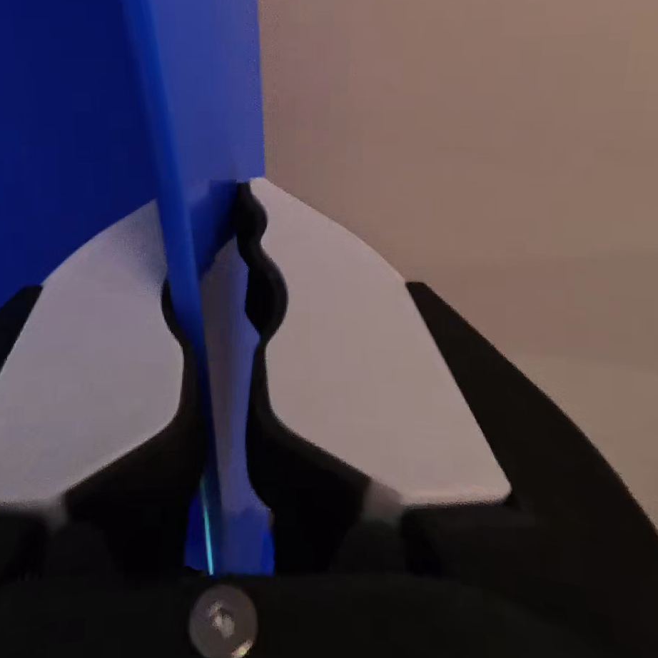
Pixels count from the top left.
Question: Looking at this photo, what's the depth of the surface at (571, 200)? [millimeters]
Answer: 398

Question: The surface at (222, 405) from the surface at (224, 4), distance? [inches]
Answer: 3.3

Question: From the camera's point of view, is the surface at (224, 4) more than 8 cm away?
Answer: yes

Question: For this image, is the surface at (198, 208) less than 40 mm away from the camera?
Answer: no

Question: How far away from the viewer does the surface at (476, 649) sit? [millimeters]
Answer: 57

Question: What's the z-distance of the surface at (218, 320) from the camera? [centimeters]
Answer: 11.4

